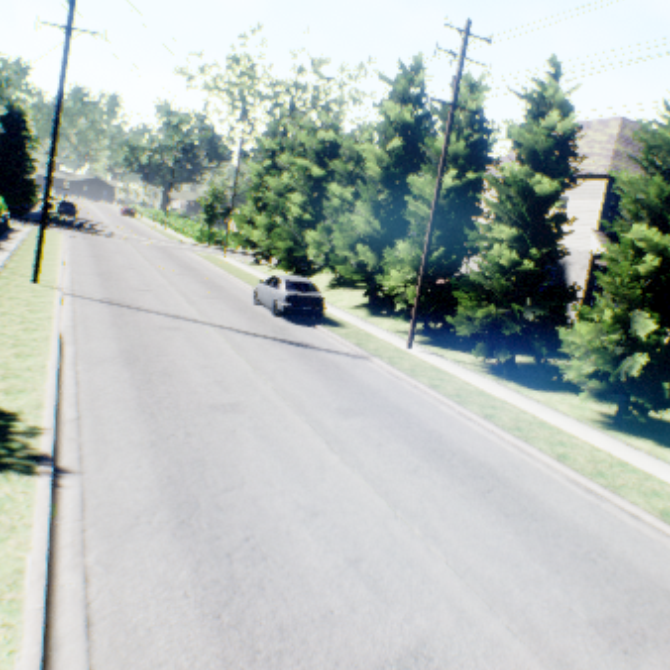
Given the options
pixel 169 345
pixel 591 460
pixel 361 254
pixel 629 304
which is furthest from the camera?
pixel 361 254

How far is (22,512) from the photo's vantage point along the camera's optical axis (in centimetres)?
794

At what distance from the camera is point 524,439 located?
1379cm

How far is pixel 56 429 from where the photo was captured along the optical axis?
10962 mm

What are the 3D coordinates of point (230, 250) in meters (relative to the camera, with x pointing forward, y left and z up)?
(65.30, 9.96, 8.63)

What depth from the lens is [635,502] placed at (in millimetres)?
10833

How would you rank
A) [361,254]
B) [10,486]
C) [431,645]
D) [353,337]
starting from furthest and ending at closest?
[361,254], [353,337], [10,486], [431,645]

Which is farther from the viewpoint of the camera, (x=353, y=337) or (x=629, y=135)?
(x=629, y=135)

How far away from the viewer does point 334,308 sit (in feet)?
104

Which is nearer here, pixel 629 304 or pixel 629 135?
pixel 629 304

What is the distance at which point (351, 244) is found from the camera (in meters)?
31.6

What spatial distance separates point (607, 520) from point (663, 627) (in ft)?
10.0

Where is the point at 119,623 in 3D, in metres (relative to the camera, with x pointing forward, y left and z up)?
(6.35, 1.91, -2.63)

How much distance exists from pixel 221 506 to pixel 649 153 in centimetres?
1420

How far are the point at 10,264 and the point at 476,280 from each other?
1918cm

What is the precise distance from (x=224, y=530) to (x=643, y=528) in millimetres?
6688

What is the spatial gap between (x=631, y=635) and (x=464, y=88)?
22927 mm

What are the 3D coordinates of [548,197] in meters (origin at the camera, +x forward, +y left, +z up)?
(20.04, -7.13, 4.60)

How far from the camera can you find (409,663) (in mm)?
6161

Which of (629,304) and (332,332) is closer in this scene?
(629,304)

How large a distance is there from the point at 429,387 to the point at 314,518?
29.8 feet

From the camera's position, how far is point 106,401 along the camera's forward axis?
1268cm

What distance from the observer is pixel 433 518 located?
938 cm
